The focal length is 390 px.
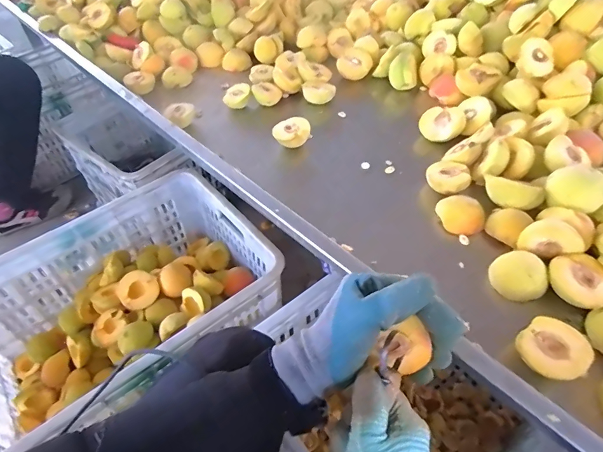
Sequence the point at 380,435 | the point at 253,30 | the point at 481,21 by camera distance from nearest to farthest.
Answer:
the point at 380,435 → the point at 481,21 → the point at 253,30

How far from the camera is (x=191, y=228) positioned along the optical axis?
0.978 m

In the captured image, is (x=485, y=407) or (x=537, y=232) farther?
(x=485, y=407)

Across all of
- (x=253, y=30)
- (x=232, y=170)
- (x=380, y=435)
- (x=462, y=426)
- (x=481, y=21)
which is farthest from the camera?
(x=253, y=30)

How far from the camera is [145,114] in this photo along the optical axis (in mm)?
662

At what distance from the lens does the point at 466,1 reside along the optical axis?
814 millimetres

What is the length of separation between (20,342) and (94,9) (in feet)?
2.476

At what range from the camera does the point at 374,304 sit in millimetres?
299

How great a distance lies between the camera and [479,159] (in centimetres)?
57.7

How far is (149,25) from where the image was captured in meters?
0.909

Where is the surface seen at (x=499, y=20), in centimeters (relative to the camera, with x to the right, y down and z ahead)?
(38.2, -39.9, 77.4)

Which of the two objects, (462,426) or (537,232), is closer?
(537,232)

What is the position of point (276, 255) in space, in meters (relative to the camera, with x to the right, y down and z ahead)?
(-0.045, 0.051, 0.667)

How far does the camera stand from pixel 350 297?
318mm

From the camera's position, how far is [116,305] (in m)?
0.739

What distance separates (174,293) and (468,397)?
0.575m

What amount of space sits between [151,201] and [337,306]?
60.6cm

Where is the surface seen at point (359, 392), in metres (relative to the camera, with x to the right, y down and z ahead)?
(0.045, 0.129, 0.304)

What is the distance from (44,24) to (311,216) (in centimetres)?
90.6

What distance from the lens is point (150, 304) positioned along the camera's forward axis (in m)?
0.715

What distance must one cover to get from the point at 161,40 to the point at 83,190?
2.061 ft

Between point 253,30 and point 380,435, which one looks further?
point 253,30

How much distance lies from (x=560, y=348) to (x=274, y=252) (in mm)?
417
